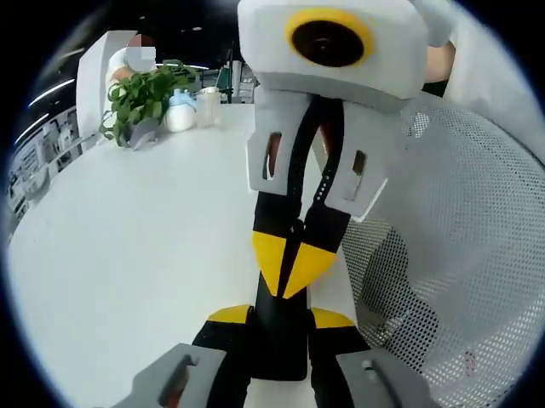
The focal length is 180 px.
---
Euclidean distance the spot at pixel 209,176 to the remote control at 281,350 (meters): 0.26
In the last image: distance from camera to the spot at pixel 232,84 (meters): 1.39
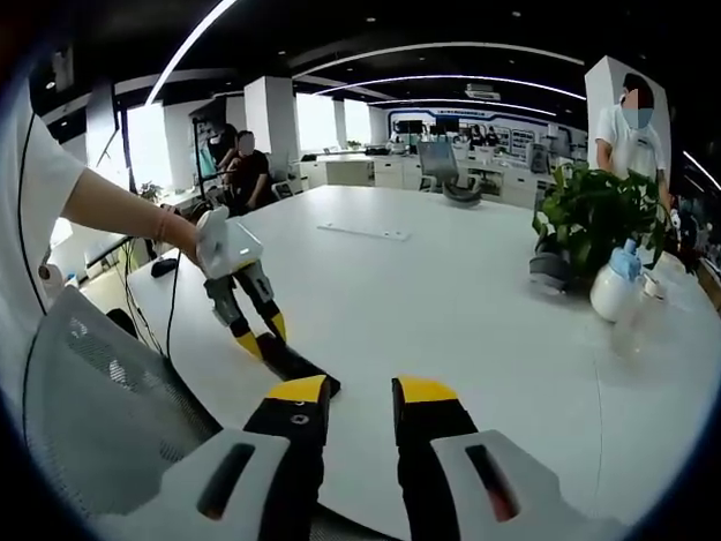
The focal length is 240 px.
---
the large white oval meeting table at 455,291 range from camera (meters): 0.43
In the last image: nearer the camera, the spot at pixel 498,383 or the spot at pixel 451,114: spot at pixel 498,383
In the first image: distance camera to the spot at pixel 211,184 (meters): 0.25
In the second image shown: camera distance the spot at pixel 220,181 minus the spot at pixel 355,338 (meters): 1.67
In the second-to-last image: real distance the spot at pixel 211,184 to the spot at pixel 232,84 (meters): 1.75
